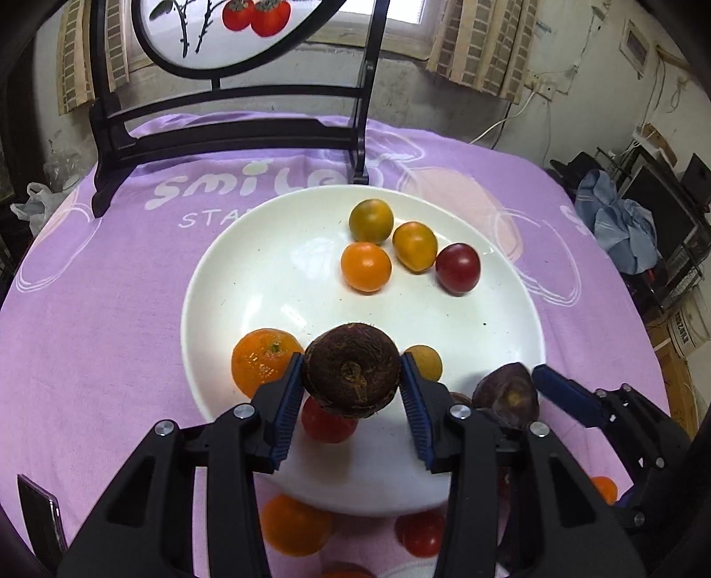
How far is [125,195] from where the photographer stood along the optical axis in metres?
0.25

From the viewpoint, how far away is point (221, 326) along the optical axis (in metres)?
0.17

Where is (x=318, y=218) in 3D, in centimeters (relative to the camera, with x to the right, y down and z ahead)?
(-2.9, -6.6, 23.4)

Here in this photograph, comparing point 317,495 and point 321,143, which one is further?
point 321,143

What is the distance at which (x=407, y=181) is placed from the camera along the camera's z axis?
1.020ft

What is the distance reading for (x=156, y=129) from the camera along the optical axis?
319 millimetres

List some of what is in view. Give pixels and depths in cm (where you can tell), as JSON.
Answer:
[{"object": "black-framed screen", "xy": [231, 134], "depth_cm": 26.9}, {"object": "red tomato", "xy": [420, 534]}, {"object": "mandarin", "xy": [262, 360], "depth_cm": 13.1}, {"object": "white plate", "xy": [267, 276], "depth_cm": 20.2}, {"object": "dark brown round fruit", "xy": [351, 371], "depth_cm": 10.5}]

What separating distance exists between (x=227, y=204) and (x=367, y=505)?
0.893ft

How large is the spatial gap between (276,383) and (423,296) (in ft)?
0.49

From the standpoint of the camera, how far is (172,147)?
25.9 centimetres

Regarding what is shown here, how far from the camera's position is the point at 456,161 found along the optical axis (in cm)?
35.7

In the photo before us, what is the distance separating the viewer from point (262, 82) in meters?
0.66

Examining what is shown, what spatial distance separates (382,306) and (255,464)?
15.5 centimetres

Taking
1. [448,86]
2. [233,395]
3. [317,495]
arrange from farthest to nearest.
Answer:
[448,86] > [233,395] > [317,495]

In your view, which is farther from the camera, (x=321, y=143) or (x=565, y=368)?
(x=321, y=143)

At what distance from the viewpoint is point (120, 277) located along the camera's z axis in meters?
0.18

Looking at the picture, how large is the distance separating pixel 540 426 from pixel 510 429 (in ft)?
0.03

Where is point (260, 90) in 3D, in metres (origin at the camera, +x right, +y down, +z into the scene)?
(-0.101, -0.223, 0.227)
